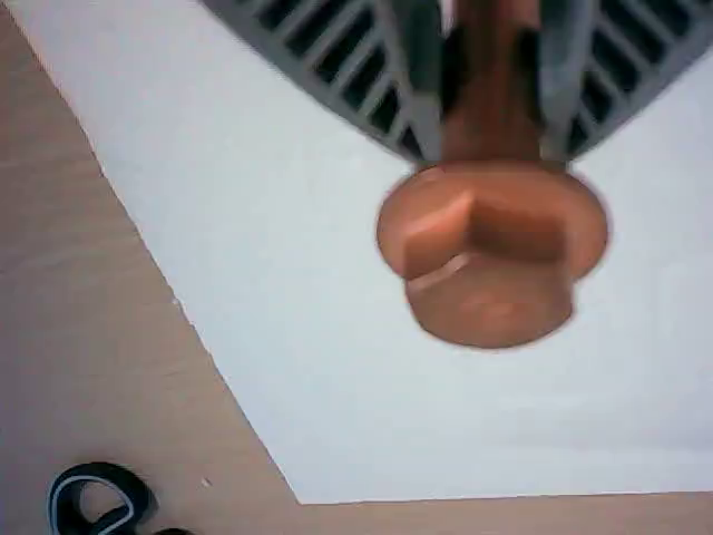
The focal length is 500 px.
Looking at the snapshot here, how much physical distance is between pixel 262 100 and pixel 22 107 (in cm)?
9.1

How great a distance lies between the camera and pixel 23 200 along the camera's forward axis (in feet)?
0.676

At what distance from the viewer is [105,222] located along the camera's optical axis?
0.684ft

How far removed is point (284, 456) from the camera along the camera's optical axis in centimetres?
23.8

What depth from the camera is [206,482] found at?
0.233m

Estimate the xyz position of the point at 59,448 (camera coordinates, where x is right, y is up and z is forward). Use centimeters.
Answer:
(-13.0, -7.9, 22.1)

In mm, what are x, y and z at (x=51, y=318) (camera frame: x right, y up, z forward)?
(-133, -22, 221)

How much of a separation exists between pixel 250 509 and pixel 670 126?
0.228 metres

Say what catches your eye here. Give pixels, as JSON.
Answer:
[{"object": "white sheet", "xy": [280, 334]}]

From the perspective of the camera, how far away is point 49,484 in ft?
0.699

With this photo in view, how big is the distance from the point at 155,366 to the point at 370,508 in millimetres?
124

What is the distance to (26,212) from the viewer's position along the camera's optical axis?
0.685ft

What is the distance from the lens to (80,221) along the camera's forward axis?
0.209 m

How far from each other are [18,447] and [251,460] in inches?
3.90

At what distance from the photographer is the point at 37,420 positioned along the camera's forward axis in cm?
22.2
